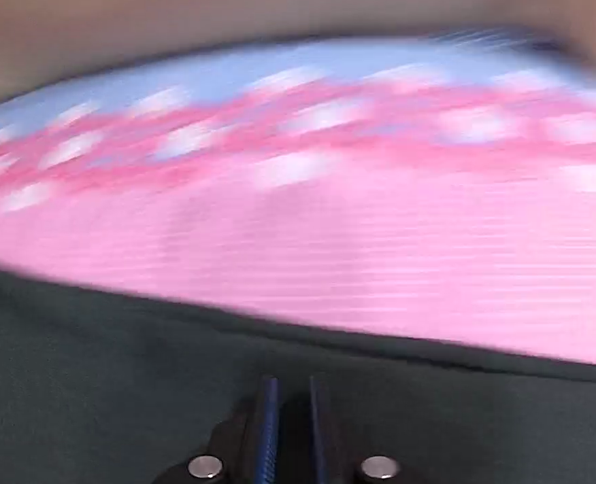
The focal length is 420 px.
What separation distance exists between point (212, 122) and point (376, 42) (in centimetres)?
16.8

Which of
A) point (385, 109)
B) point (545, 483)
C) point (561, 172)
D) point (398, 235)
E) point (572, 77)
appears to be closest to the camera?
point (545, 483)

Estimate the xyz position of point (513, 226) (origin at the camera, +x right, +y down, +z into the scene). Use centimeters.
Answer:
(9.4, -0.9, 16.5)

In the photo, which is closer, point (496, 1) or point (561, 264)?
point (561, 264)

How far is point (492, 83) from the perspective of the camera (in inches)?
10.40

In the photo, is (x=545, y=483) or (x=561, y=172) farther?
(x=561, y=172)

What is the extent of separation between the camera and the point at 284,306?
5.71 inches

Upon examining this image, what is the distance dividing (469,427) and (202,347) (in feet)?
0.297

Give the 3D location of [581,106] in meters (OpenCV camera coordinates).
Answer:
(0.208, -0.106, 0.245)

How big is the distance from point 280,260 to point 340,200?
0.043 metres

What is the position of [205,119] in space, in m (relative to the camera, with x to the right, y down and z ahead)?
(-0.058, -0.079, 0.255)

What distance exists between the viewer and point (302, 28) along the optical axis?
1.137 feet

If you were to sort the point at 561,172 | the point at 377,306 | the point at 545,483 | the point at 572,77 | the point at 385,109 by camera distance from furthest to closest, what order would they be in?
the point at 572,77 > the point at 385,109 > the point at 561,172 > the point at 377,306 > the point at 545,483

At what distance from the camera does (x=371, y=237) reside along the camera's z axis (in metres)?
0.167

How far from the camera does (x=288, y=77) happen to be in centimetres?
28.6

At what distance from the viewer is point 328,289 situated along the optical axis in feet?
0.489

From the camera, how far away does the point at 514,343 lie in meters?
0.125

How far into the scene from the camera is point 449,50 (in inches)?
12.06

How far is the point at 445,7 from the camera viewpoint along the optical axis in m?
0.323

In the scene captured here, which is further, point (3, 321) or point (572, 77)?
point (572, 77)

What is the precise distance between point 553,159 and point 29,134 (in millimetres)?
382

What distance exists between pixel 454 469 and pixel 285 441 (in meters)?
0.050

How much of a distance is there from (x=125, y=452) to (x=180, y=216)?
10.8 centimetres
